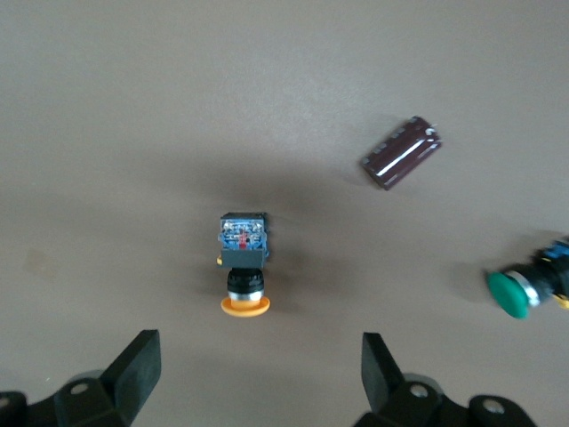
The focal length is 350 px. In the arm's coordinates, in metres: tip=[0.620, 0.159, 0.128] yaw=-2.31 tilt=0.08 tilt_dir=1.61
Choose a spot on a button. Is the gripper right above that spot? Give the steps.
Button: at (242, 259)
Where the gripper would land: (281, 258)
Gap right in the picture: about -0.028 m
Gap up in the picture: about 0.008 m
Picture right, in the arm's axes = (cos(yaw), sin(yaw)) = (cos(-2.31), sin(-2.31)) = (-0.674, -0.739)
Picture up, in the arm's axes = (-sin(yaw), cos(yaw)) = (0.739, -0.674)
Move = gap right * picture right + gap up * picture up = -0.028 * (-0.674, -0.739) + 0.008 * (0.739, -0.674) = (0.025, 0.015) m
Goal = tip + move = (0.620, 0.159) + (0.025, 0.015) = (0.645, 0.174) m
Distance to move = sqrt(0.025^2 + 0.015^2) = 0.029 m
Lined up (within 0.02 m)? 0.029 >= 0.02, so no
